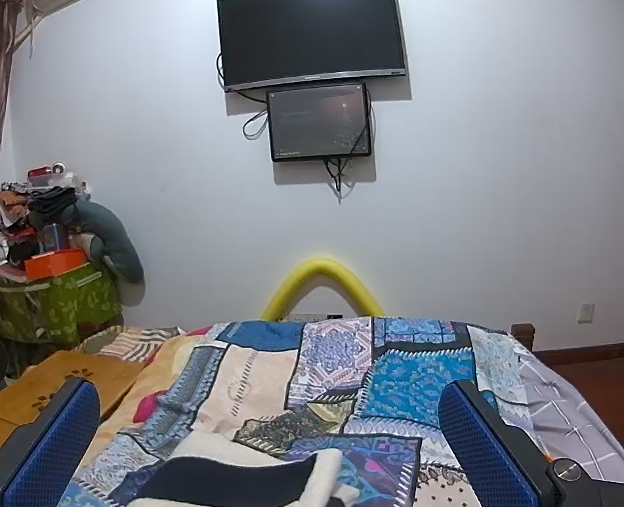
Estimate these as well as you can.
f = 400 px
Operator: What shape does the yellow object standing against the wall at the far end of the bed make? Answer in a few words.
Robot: An upside-down V
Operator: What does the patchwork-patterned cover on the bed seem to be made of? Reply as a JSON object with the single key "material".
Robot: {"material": "fabric"}
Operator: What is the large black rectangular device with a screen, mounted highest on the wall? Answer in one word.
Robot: Television
Operator: Depth to the point at [470, 315], please. Give it in metres. Round it. Tell me briefly.
Robot: I'd say 1.7 m.
